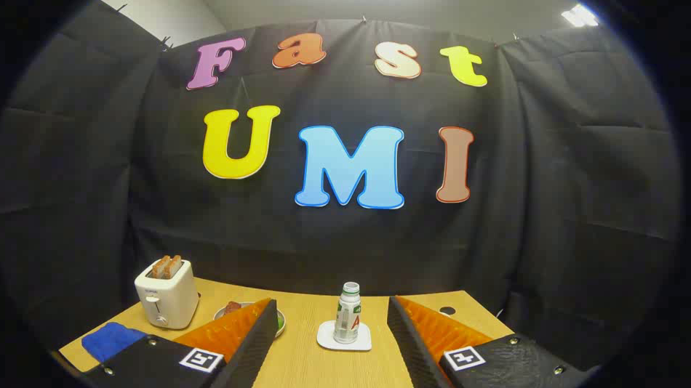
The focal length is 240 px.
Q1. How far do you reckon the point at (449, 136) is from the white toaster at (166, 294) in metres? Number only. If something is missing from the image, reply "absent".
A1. 1.001

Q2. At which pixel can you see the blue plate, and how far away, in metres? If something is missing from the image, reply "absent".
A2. absent

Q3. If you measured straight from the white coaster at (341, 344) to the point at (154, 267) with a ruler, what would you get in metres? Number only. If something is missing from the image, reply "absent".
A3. 0.563

